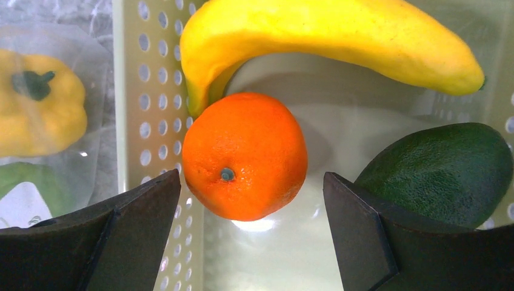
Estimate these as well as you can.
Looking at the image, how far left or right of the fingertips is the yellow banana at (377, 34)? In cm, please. 5.4 cm to the right
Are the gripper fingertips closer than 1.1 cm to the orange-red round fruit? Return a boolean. false
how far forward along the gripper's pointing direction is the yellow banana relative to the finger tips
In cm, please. around 2.4 cm
